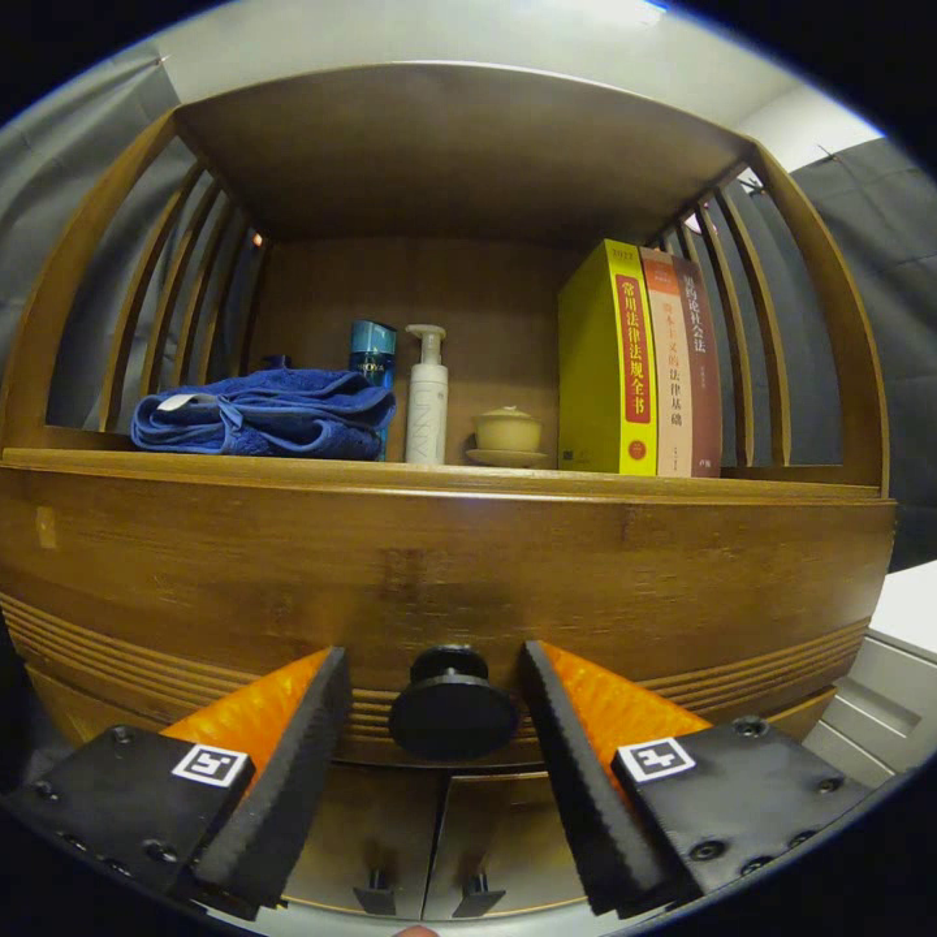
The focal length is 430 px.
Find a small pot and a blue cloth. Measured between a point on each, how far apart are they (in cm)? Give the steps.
Small pot: pixel (510, 431), depth ≈ 45.0 cm
Blue cloth: pixel (285, 411), depth ≈ 25.0 cm
Gap across the image ≈ 17.3 cm
Depth gap = 45.0 - 25.0 = 20.0 cm
Straight-line distance = √(gap across the image² + depth gap²) = √(17.3² + 20.0²) = 26.4 cm
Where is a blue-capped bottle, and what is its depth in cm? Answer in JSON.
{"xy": [371, 336], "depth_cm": 45.8}
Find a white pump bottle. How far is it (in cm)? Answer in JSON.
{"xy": [430, 375], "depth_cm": 47.8}
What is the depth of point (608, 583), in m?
0.140
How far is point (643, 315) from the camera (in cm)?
35.0
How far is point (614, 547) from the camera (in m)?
0.139
